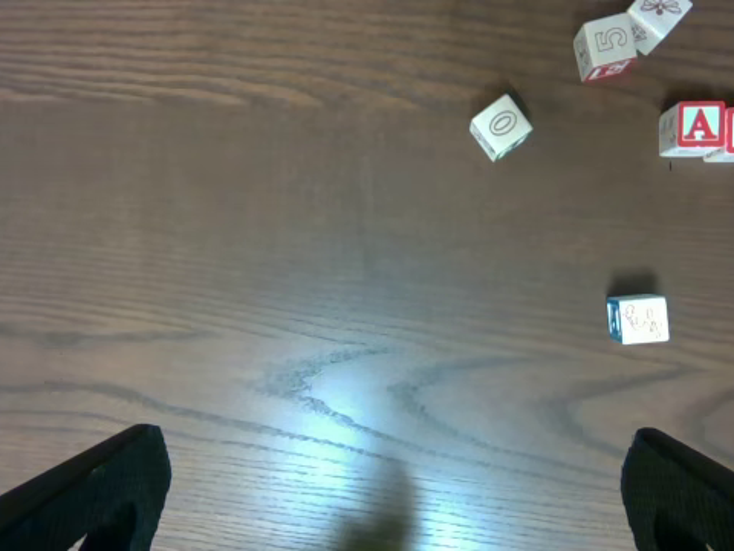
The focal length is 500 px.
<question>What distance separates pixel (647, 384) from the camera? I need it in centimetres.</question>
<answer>35 cm.</answer>
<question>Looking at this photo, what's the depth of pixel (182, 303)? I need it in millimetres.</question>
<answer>405 mm.</answer>
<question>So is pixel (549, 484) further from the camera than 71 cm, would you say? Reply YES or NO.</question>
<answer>NO.</answer>
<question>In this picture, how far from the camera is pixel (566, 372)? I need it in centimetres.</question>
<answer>36 cm.</answer>
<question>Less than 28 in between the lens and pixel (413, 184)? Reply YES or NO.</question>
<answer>YES.</answer>
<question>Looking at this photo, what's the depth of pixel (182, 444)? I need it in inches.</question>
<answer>16 in.</answer>
